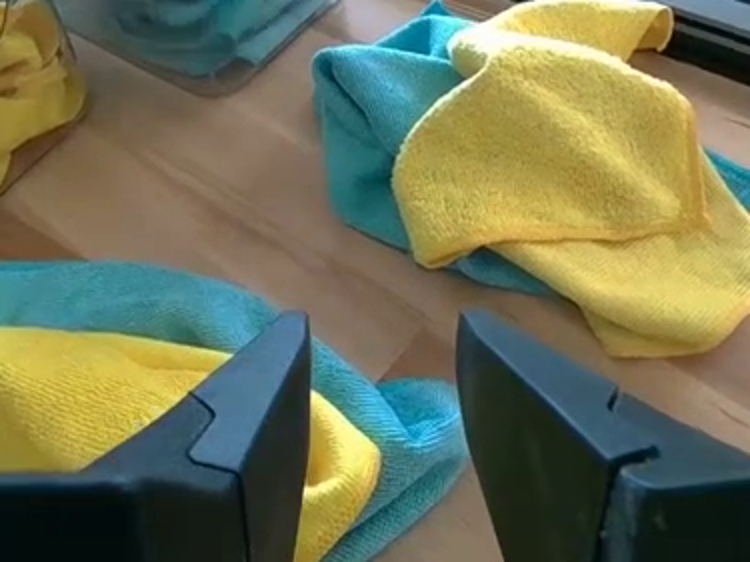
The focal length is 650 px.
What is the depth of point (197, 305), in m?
0.308
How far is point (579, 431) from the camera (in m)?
0.065
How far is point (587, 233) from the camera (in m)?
0.294
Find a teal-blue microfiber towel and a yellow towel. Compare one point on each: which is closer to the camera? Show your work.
Teal-blue microfiber towel: pixel (383, 79), depth: about 33.9 cm
Yellow towel: pixel (555, 173), depth: about 29.7 cm
Comparison: 29.7 < 33.9
Answer: yellow towel
